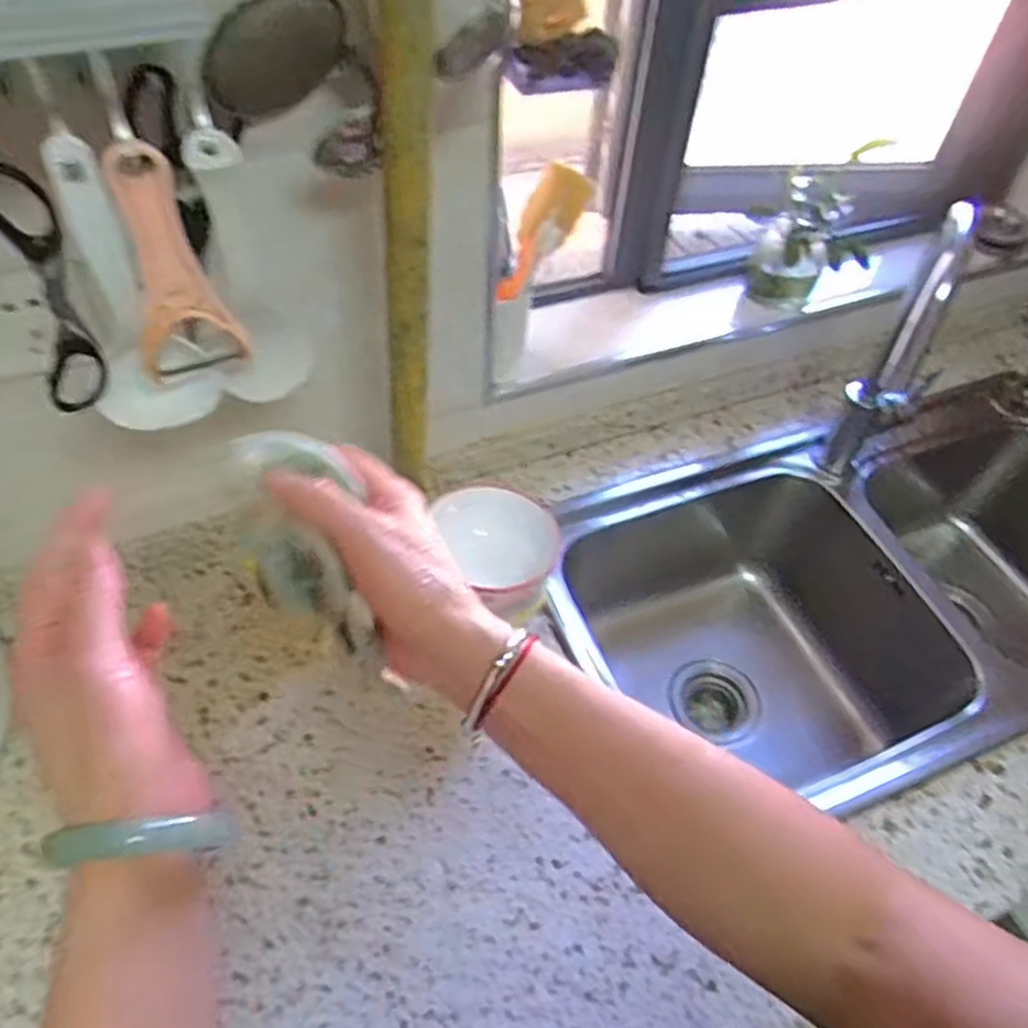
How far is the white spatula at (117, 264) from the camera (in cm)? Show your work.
Edges: (44, 139), (198, 420)
True size ≈ 18.6 cm
Size in pixels = √((198 - 44)² + (420 - 139)²) = 320 px
Focal length ≈ 790 px
Distance from the camera = focal length · true size / size in pixels = 790 · 18.6 / 320 = 45.9 cm
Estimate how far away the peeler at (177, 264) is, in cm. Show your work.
Edges: (107, 146), (165, 376)
True size ≈ 13.4 cm
Size in pixels = √((165 - 107)² + (376 - 146)²) = 237 px
Distance from the camera = focal length · true size / size in pixels = 790 · 13.4 / 237 = 44.7 cm
